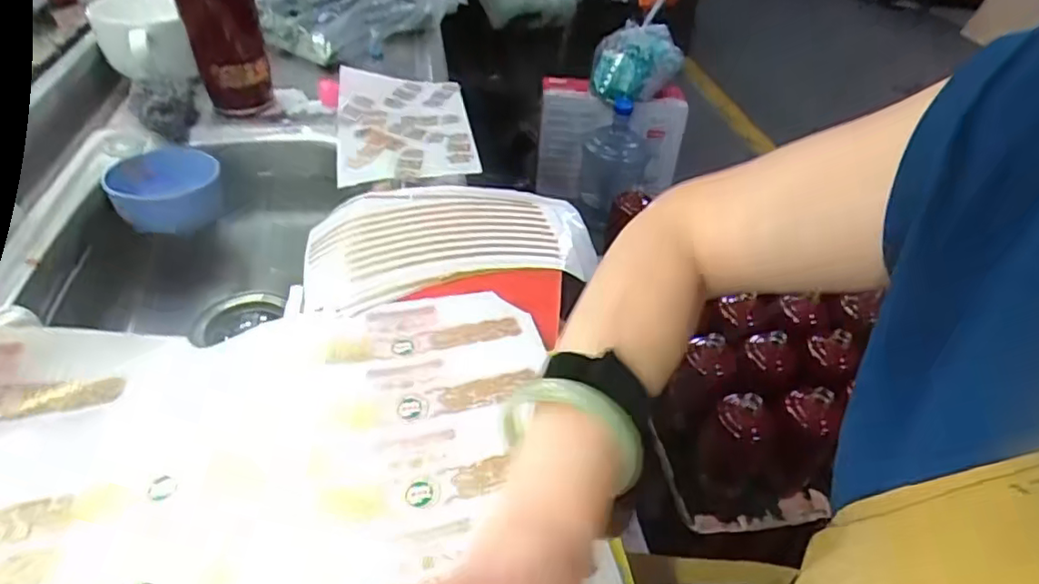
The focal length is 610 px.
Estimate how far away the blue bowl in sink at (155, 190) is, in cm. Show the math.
Endpoints: (102, 188), (222, 188)
Physical size ~ 13.7 cm
Apparent size = 222 - 102 = 120 px
Depth = focal length * physical size / apparent size = 610 * 13.7 / 120 = 69.6 cm
